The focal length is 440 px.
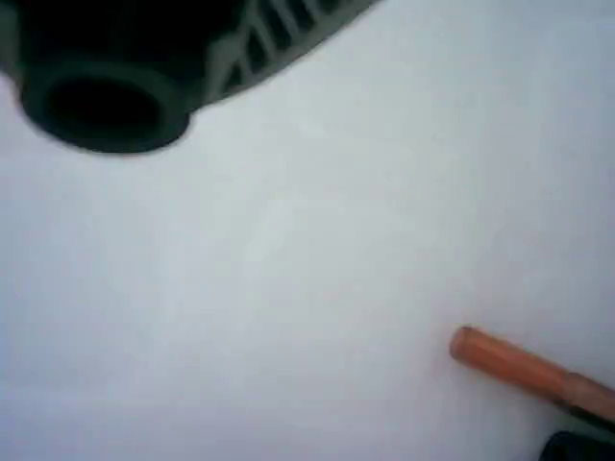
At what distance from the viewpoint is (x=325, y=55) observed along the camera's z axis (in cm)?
22.9

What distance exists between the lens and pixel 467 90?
23.0 centimetres

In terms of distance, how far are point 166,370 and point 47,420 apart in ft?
0.263

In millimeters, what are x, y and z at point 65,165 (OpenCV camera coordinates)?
(-129, -32, 239)

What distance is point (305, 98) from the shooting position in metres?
0.232

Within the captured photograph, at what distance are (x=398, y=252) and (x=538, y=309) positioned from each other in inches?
3.37

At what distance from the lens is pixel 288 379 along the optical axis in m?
0.255

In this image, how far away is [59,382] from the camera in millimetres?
257

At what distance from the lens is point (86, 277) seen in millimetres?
248

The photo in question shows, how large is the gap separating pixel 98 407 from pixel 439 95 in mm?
263

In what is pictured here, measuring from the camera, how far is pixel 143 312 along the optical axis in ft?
0.822

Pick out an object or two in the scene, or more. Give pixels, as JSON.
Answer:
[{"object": "black sleeve", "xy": [101, 102]}]

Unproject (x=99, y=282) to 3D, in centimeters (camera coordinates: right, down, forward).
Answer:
(-11.5, 3.4, 24.8)

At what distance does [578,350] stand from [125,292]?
0.260 metres

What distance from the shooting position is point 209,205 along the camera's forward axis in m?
0.241
